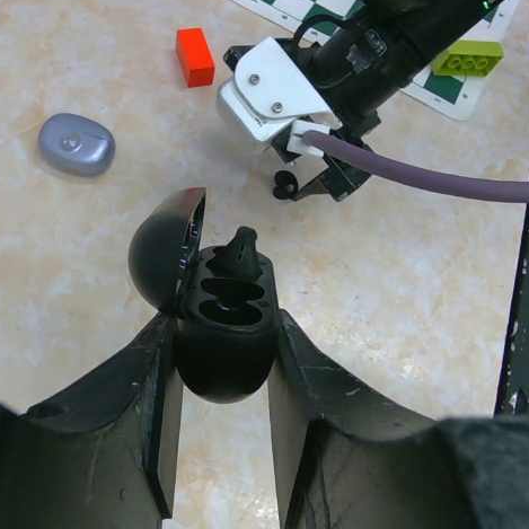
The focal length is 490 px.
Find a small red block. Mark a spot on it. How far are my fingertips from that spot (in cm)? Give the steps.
Where the fingertips would meet: pixel (223, 321), depth ≈ 14.9 cm
Small red block: pixel (196, 63), depth ≈ 45.1 cm
Forward = object depth − fingertip depth = 45.1 − 14.9 = 30.2 cm
Right of the fingertips ≈ -2.5 cm
Down from the fingertips ≈ -20.0 cm
Total distance = √(forward² + right² + down²) = √(30.2² + (-2.5)² + (-20.0)²) = 36.3 cm
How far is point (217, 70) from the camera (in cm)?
48.3
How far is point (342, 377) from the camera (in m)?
0.092
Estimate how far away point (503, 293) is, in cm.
43.3
